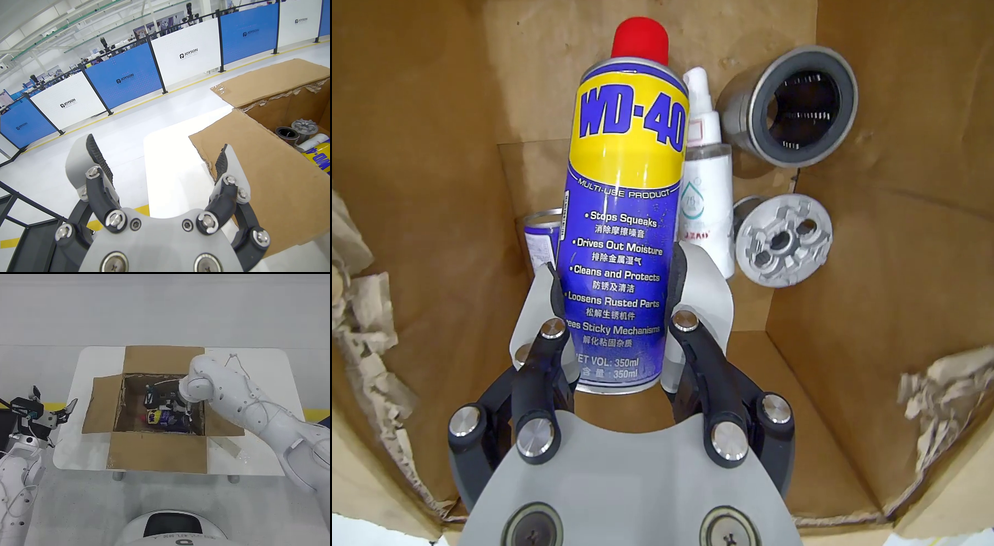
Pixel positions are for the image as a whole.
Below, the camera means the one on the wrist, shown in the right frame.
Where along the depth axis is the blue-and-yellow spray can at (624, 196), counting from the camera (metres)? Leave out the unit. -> 0.121
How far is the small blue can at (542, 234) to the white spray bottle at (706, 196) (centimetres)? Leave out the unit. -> 10.6
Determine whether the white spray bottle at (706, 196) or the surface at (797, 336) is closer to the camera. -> white spray bottle at (706, 196)
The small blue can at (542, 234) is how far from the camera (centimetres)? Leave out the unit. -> 16.3
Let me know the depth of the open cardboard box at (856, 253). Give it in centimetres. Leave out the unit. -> 14.7
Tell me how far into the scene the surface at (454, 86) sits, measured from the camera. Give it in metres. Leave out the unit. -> 0.133
